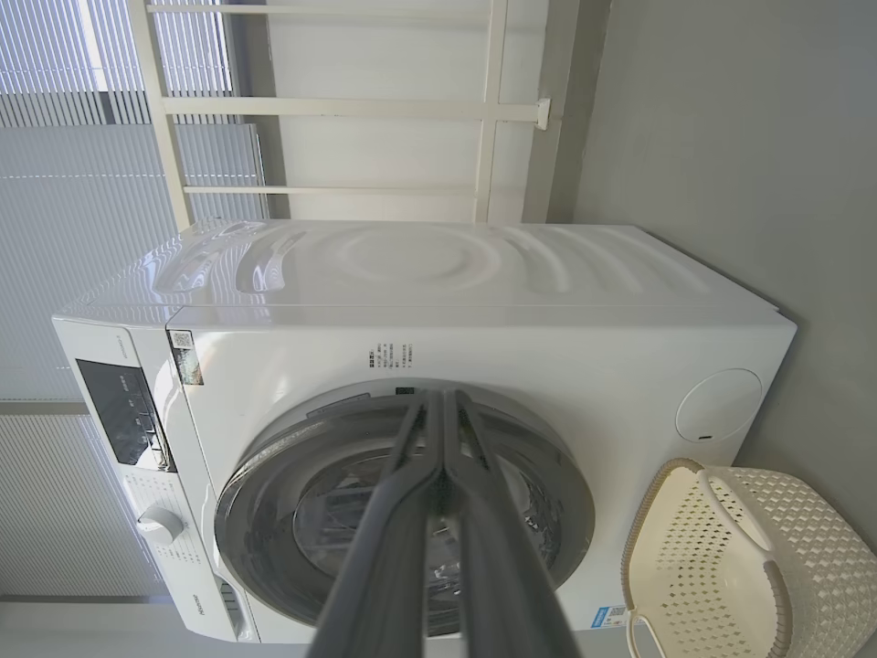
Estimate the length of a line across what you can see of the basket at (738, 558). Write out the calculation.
Physical size ≈ 28.5 cm
Edge pixels: (624, 558), (875, 558)
Apparent size = 875 − 624 = 251 px
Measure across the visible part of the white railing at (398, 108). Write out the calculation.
Physical size ≈ 89.5 cm
Edge pixels: (151, 115), (549, 104)
Apparent size = √((549 − 151)² + (115 − 104)²) = 398 px
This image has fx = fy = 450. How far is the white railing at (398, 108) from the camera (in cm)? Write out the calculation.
Distance = focal length × physical size ÷ apparent size = 450 × 89.5 ÷ 398 = 101.2 cm
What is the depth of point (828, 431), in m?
0.46
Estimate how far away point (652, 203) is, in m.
0.81
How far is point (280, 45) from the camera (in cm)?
107.3
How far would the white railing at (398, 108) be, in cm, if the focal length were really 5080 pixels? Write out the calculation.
Distance = focal length × physical size ÷ apparent size = 5080 × 89.5 ÷ 398 = 1142.4 cm
